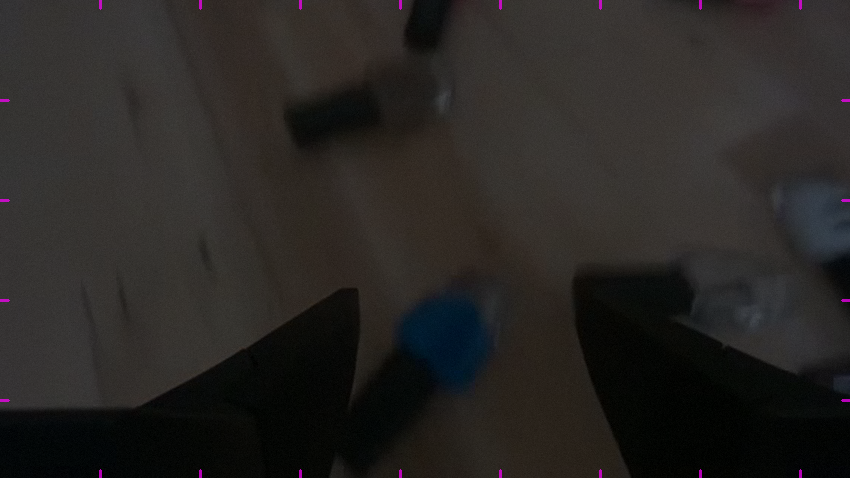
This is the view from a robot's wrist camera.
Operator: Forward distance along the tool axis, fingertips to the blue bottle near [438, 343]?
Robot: 17 mm.
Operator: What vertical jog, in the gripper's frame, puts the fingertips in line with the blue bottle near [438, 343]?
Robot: Down by 24 mm.
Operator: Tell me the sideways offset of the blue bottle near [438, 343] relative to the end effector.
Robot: Left by 8 mm.
